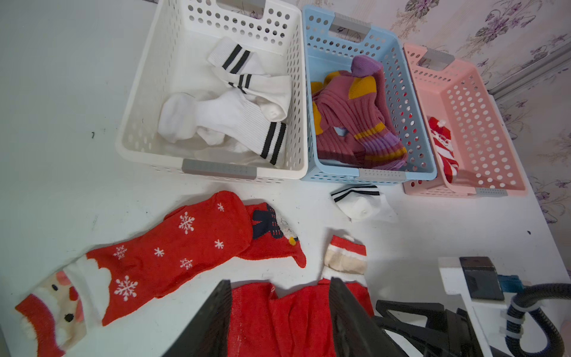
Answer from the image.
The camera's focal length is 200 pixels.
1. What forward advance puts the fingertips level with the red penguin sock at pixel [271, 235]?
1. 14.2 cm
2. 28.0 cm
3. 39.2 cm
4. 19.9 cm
1
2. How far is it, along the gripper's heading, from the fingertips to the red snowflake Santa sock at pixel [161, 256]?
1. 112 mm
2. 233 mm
1
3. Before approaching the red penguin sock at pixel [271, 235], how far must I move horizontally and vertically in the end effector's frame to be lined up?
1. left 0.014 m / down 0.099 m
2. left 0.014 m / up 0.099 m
1
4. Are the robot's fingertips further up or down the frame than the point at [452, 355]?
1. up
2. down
1
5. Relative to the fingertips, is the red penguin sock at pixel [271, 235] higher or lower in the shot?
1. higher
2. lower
1
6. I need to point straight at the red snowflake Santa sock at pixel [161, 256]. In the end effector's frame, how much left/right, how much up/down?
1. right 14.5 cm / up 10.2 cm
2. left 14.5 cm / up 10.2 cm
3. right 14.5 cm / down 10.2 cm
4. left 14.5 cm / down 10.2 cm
4
